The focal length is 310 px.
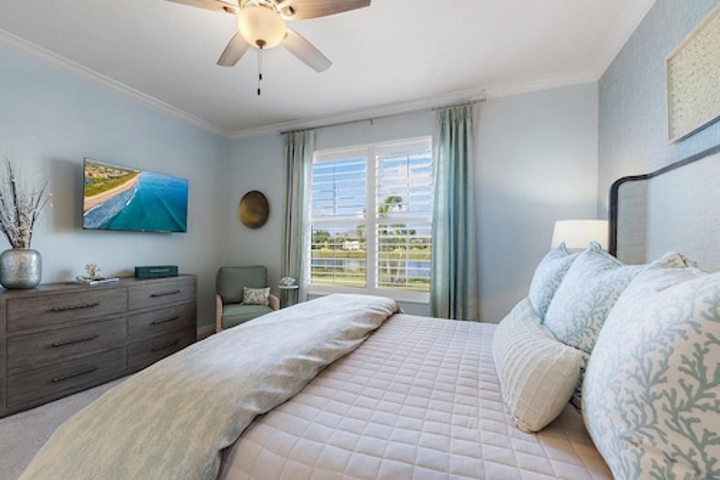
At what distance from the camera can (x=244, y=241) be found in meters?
4.15

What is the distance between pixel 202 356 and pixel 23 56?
2.94 m

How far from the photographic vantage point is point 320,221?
3.85 m

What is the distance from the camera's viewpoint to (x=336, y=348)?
132 centimetres

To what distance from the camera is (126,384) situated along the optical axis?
100 cm

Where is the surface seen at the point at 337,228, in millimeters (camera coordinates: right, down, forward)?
(-301, -136, 3789)

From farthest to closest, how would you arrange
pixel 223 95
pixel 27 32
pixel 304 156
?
pixel 304 156, pixel 223 95, pixel 27 32

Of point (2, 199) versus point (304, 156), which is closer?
point (2, 199)

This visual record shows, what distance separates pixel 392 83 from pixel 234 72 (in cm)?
142

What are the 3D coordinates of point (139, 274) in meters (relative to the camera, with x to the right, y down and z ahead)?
(-2.17, 0.34, 2.92)

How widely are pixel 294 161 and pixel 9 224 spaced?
2.58m

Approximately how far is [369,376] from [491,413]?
42 cm

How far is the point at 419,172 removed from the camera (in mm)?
3454

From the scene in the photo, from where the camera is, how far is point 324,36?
2.25 meters

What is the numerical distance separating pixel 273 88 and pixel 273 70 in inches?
12.9

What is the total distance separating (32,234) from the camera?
2255mm

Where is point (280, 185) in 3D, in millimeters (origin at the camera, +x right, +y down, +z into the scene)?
(-1061, -701, 3993)

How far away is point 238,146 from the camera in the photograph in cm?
422

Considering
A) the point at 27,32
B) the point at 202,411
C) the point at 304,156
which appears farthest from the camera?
the point at 304,156

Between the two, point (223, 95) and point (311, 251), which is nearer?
point (223, 95)

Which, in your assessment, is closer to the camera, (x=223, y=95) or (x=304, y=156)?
(x=223, y=95)

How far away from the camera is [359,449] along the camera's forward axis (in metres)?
0.77

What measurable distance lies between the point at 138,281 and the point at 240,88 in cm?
203
